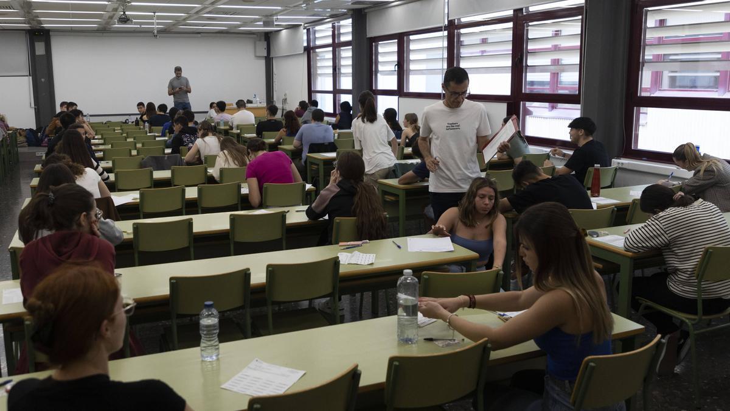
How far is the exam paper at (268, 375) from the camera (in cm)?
208.4
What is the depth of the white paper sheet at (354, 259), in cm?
355.5
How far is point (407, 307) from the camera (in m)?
2.44
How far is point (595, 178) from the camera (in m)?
5.46
